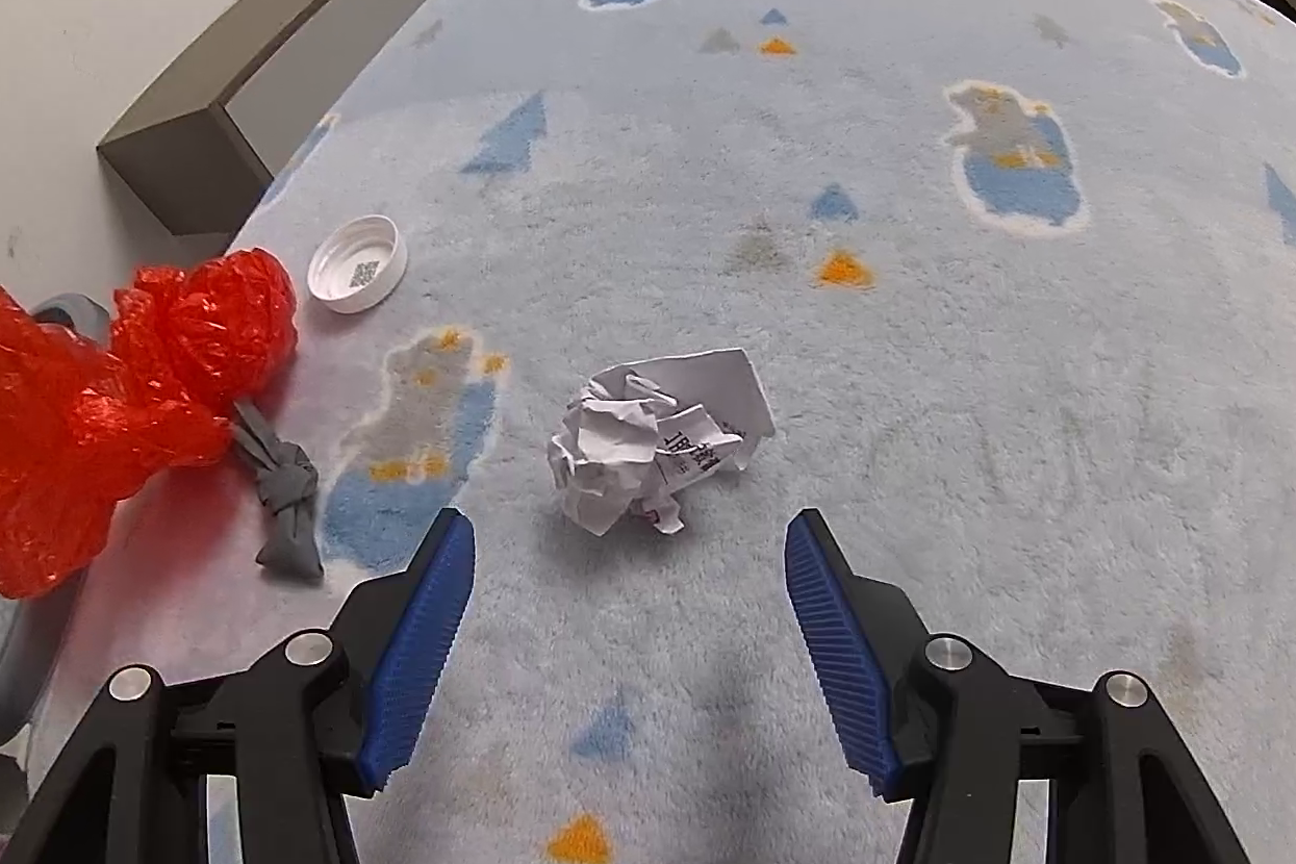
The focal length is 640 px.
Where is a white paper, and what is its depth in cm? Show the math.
Position in the image: (645, 431)
Edges: (551, 464), (774, 427)
Size in pixels = sqrt((774 - 551)^2 + (464 - 427)^2) = 226 px
True size ≈ 5.3 cm
Depth = focal length * true size / size in pixels = 640 * 5.3 / 226 = 15.0 cm
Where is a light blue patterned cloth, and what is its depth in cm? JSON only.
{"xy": [1073, 267], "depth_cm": 16.9}
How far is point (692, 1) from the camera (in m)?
0.29
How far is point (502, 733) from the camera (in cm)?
13.6
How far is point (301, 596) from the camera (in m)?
0.17
